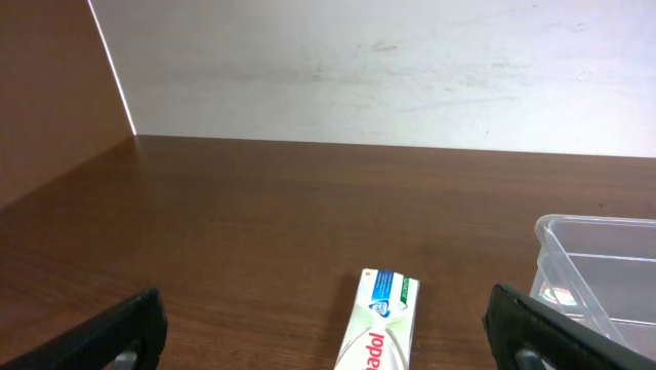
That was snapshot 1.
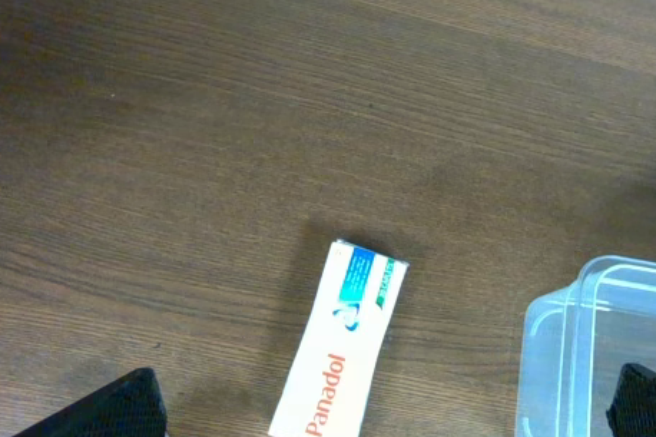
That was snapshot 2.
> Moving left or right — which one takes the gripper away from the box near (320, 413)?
Right
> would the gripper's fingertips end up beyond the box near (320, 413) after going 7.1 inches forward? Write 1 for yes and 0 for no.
1
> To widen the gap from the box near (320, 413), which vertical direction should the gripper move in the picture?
Up
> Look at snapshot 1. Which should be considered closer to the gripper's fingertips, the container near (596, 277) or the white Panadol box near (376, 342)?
The white Panadol box
